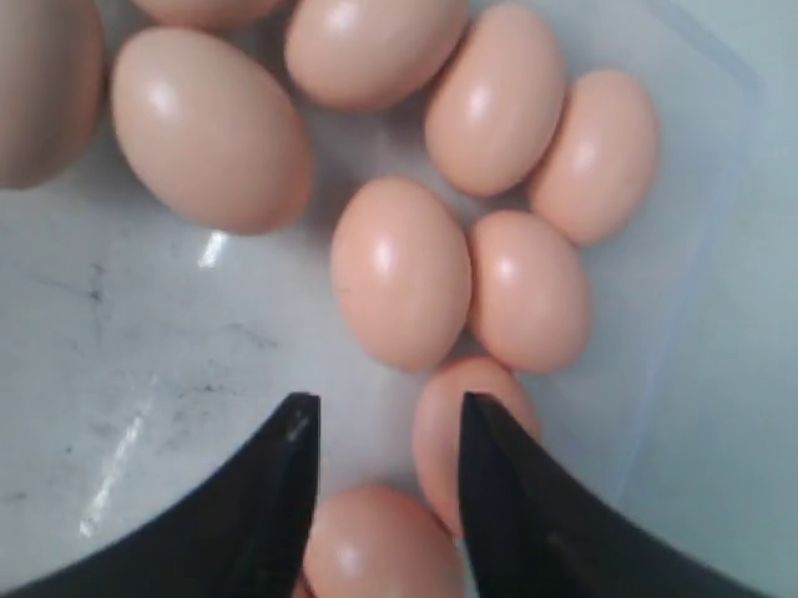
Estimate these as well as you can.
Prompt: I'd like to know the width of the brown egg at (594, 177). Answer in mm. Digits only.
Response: 36

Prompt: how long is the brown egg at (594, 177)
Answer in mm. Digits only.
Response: 54

